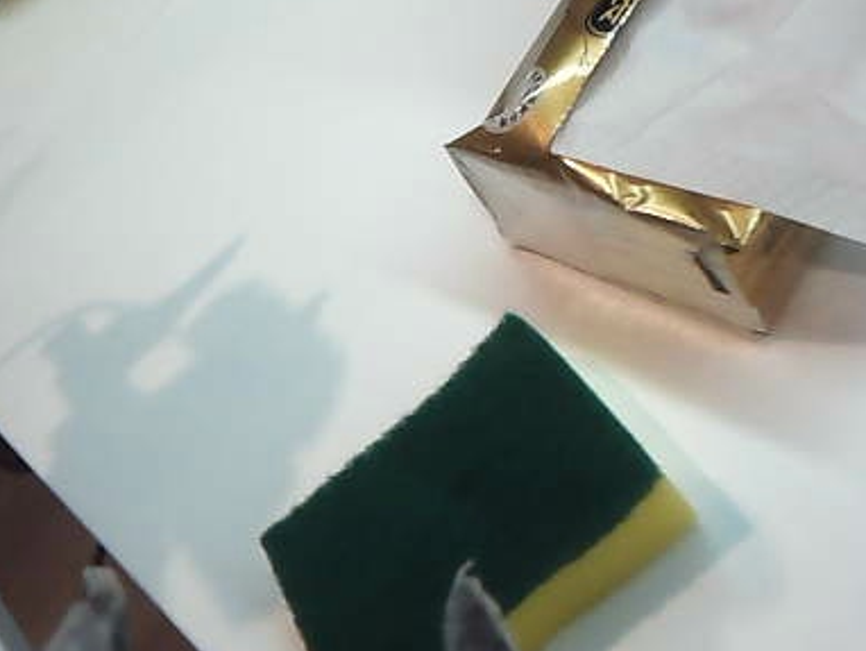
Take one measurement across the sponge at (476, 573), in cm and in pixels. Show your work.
Actual size ~ 6.9 cm
Endpoints: (370, 447), (541, 649)
Apparent size = sqrt((541 - 370)**2 + (649 - 447)**2) = 265 px
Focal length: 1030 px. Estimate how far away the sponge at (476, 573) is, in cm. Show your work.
Distance from the camera = focal length * actual size / apparent size = 1030 * 6.9 / 265 = 26.8 cm
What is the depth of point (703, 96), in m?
0.266
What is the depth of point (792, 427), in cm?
26.5
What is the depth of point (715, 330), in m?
0.293
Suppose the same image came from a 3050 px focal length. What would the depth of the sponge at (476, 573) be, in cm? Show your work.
Distance from the camera = focal length * actual size / apparent size = 3050 * 6.9 / 265 = 79.4 cm
